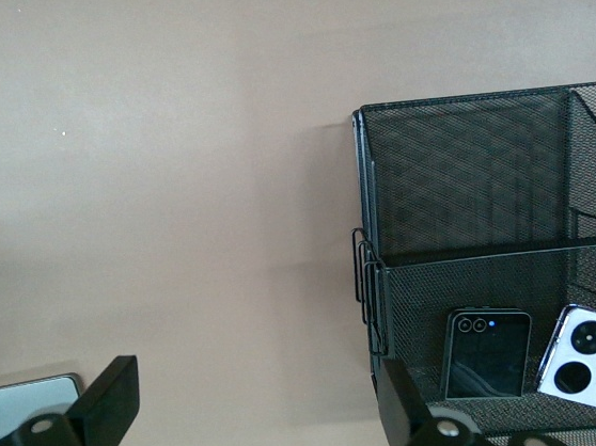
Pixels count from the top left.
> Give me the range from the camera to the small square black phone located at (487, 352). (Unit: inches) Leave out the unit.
14.8
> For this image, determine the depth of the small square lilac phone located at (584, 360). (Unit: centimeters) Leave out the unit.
37.8
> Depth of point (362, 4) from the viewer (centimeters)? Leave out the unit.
44.4
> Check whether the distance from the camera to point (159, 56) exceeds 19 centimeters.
Yes.
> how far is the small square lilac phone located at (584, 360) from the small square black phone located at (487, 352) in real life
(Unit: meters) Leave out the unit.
0.089
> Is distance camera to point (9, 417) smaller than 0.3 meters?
No.
